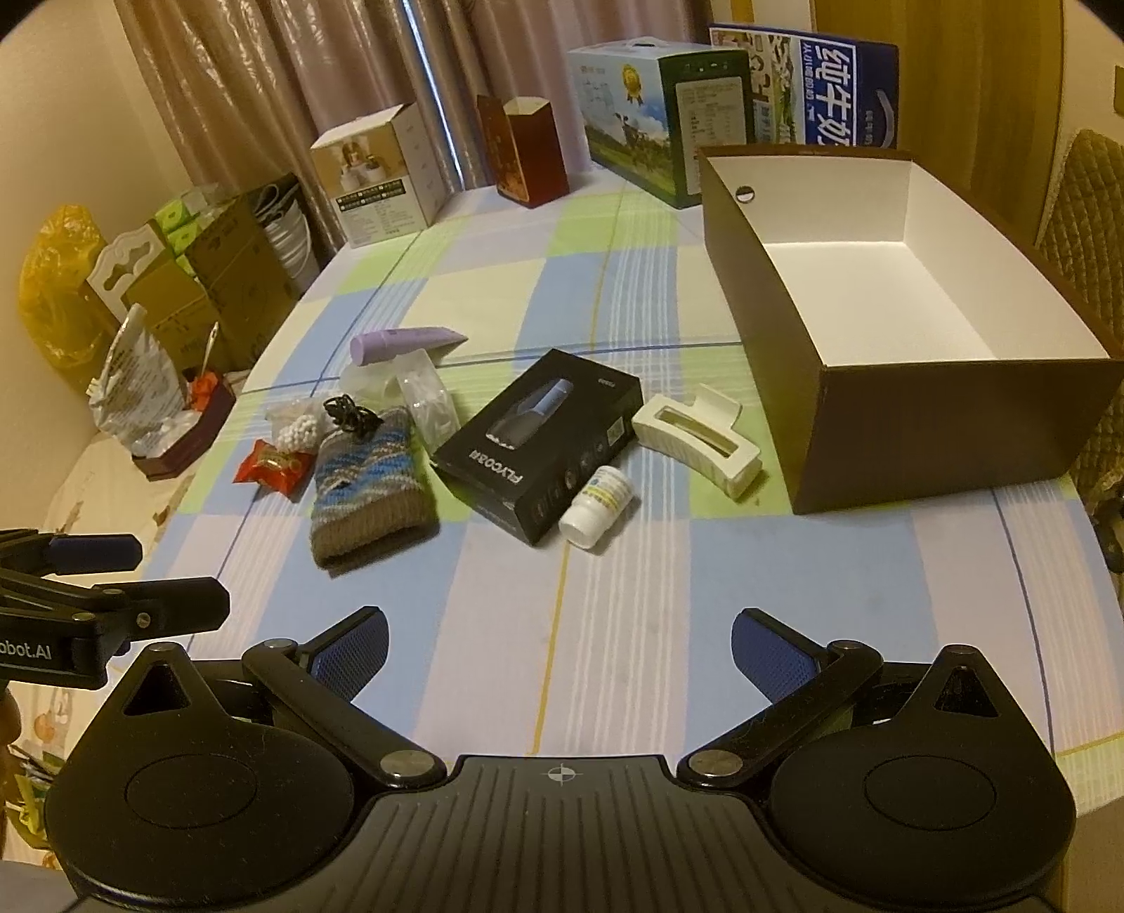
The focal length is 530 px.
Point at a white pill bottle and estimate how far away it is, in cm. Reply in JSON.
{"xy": [596, 508], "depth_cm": 30.4}
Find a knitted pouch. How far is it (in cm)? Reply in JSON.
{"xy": [373, 483], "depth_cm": 34.6}
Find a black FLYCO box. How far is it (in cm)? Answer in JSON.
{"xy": [545, 443], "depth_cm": 31.6}
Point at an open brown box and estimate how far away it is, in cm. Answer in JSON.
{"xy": [900, 317], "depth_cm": 38.4}
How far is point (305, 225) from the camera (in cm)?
137.9
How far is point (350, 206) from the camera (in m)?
0.64
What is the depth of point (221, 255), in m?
1.02
